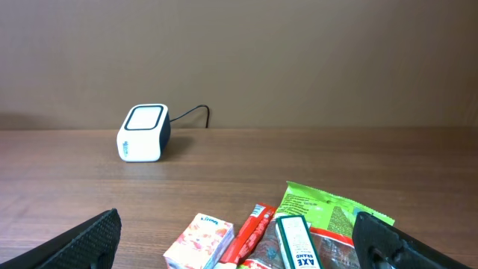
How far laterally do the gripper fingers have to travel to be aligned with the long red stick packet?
Should be 0.7 centimetres to the right.

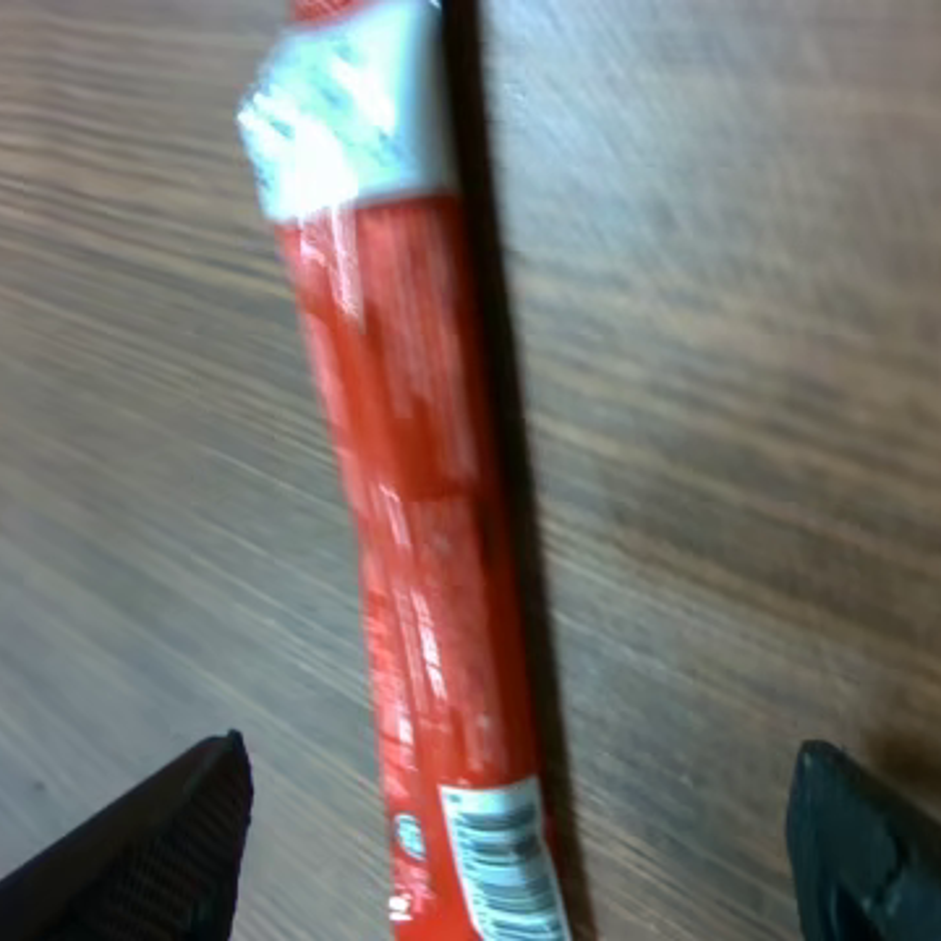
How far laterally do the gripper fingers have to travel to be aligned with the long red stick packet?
Should be 2.2 centimetres to the left.

